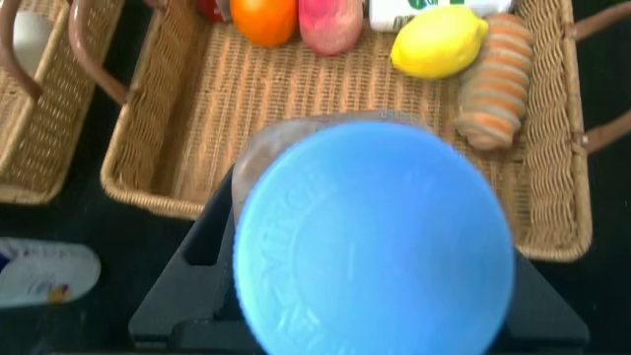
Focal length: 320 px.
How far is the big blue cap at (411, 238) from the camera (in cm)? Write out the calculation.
Actual size ≈ 5.0 cm
Edge pixels: (236, 238), (511, 238)
Apparent size = 511 - 236 = 275 px
Depth = focal length · actual size / apparent size = 320 · 5.0 / 275 = 5.8 cm
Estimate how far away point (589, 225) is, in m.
0.244
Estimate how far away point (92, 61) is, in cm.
25.9
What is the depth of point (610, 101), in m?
0.335
